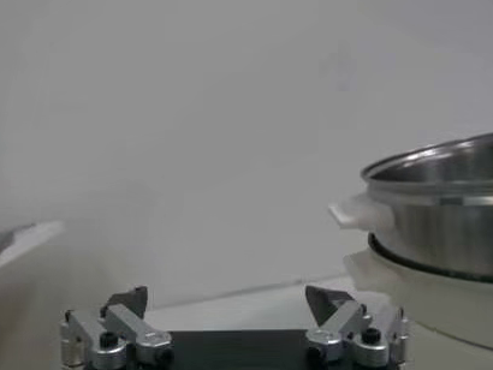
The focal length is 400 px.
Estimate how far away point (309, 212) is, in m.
0.704
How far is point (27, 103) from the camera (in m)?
0.744
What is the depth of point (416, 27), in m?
0.632
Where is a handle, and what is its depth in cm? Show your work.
Location: (360, 213)
Edges: (330, 212), (391, 212)
Apparent size = 391 - 330 = 61 px
Physical size ≈ 5.7 cm
Depth = focal length · physical size / apparent size = 400 · 5.7 / 61 = 37.4 cm
